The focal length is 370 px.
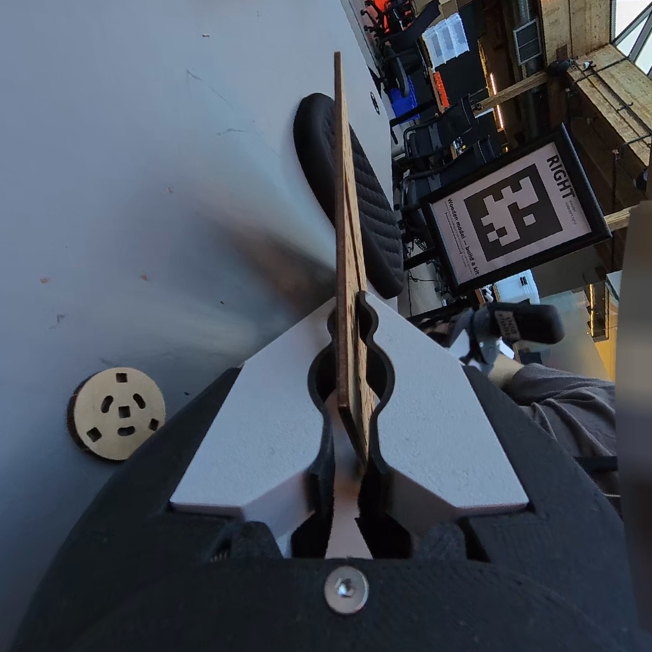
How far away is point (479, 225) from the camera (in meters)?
0.779

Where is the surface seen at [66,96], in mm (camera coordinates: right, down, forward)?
(-81, -73, 126)

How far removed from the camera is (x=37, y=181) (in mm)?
112

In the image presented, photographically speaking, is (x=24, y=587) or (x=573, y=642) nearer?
(x=573, y=642)

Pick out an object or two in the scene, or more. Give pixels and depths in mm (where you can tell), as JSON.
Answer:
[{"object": "thin wooden parts sheet", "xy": [348, 222]}, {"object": "loose round wooden disc", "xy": [116, 413], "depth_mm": 109}]

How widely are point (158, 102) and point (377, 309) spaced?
0.129 metres

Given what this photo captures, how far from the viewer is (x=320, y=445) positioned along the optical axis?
2.94 inches

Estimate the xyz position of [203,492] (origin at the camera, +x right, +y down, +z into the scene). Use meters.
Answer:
(-0.021, 0.030, 0.068)

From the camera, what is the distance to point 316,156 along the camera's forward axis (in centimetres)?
26.9

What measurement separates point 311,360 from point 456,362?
38 mm

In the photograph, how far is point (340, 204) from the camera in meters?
0.118

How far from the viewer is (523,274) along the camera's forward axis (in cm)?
437.3

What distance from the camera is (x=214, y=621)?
0.159 ft

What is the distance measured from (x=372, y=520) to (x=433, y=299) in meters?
4.241

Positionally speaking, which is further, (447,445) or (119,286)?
(119,286)

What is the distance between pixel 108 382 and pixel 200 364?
36 mm

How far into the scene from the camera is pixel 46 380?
9.9 centimetres
